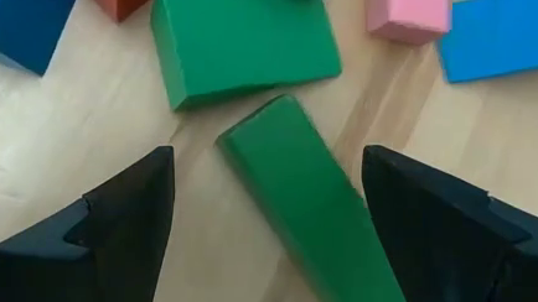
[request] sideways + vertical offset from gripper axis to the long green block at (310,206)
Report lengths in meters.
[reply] right by 0.012 m, then down by 0.009 m
